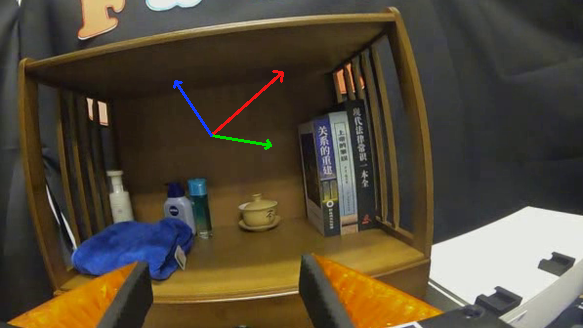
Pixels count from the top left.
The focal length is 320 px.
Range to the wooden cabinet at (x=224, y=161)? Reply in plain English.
748 millimetres.

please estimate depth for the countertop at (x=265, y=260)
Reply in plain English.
It's about 518 millimetres away.

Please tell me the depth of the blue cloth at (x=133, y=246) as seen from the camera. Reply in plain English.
Roughly 454 millimetres.

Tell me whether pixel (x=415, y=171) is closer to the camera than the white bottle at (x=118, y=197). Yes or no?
yes

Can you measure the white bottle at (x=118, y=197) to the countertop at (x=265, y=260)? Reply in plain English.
Looks like 350 millimetres.

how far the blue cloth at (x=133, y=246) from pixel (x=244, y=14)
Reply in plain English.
I get 963 millimetres.

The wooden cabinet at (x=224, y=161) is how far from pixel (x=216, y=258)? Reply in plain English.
They're about 293 millimetres apart.

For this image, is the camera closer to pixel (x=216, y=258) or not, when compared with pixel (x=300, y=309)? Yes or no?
no

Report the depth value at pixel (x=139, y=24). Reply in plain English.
About 955 millimetres from the camera.

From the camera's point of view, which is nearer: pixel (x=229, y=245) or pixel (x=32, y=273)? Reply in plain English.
Pretty sure it's pixel (x=229, y=245).

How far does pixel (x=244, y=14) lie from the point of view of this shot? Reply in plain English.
Approximately 1020 millimetres.

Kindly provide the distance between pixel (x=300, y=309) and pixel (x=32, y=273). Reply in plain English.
The distance is about 1025 millimetres.

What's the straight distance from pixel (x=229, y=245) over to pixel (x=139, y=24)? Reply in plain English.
It comes to 938 millimetres.

